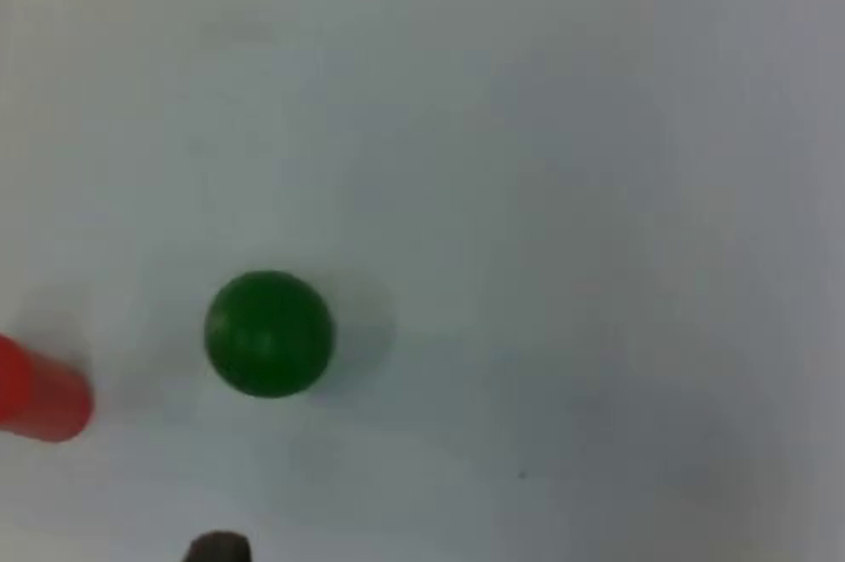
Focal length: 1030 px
The width of the green ball at pixel (268, 334) is 4.4 centimeters.
In camera coordinates, the green ball at pixel (268, 334) has a depth of 33.5 centimeters.
Measured point to point, the red cylinder at pixel (14, 389) and the green ball at pixel (268, 334) are 8.1 centimeters apart.
